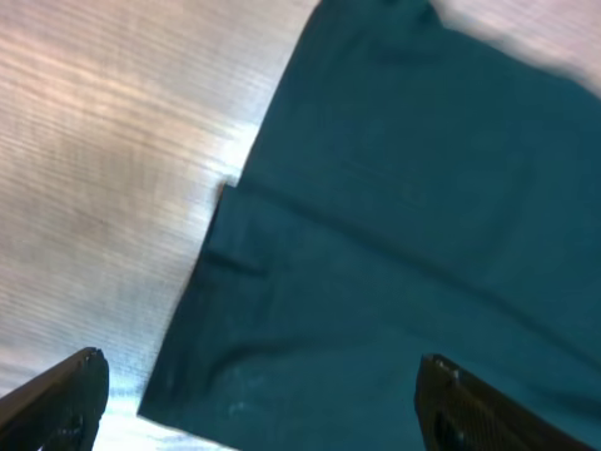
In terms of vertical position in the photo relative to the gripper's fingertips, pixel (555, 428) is further down.
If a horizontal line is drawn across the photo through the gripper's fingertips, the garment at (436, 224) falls above it.
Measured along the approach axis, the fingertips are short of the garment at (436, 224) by 0.166 metres.
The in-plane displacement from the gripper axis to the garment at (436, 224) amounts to 0.112 metres right and 0.043 metres down.
